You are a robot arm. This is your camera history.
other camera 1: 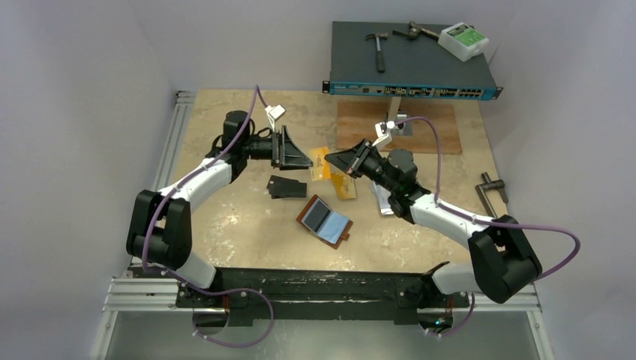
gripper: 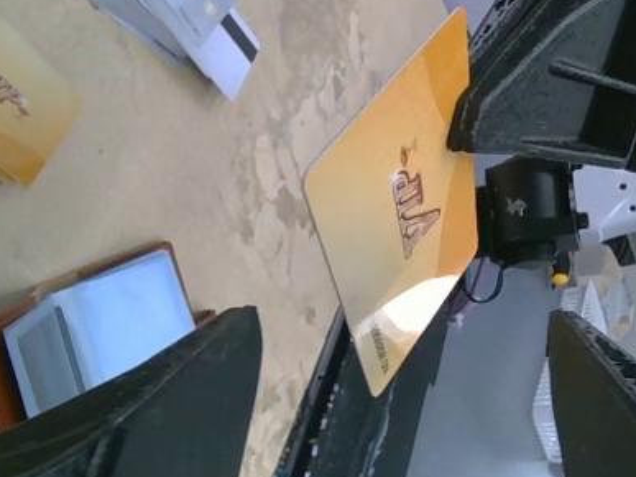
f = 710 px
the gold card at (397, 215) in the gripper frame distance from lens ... 14.6 cm
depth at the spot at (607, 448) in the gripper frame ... 9.3 cm
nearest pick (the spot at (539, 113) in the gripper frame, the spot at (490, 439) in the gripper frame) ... the spot at (539, 113) in the gripper frame
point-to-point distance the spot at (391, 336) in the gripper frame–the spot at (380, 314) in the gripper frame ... 1.1 cm
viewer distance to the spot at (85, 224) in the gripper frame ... 35.5 cm
